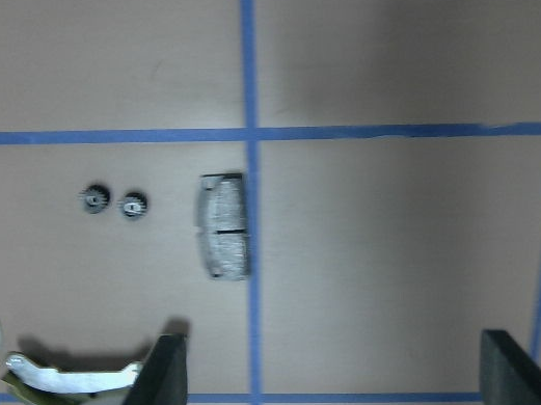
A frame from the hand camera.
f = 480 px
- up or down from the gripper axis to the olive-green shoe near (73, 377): down
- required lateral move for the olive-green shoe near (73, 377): left
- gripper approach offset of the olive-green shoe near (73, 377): 24 centimeters
